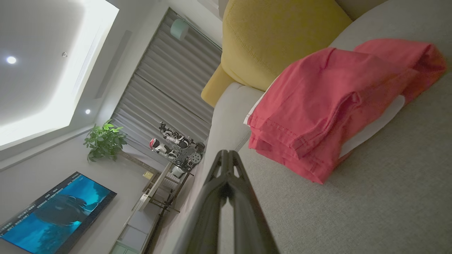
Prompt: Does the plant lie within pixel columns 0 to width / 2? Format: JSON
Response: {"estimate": "yes"}

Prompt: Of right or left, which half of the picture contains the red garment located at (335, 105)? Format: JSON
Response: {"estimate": "right"}

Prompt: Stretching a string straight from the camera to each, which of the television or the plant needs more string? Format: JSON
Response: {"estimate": "the plant"}

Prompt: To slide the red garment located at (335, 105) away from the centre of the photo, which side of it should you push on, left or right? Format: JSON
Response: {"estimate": "left"}

